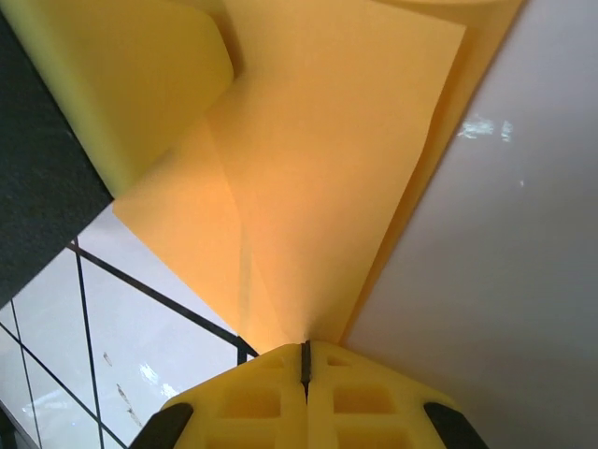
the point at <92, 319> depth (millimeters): 170
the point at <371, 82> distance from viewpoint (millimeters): 70
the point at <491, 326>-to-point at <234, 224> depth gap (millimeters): 33
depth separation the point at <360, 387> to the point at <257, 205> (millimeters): 25
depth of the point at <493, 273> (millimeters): 66
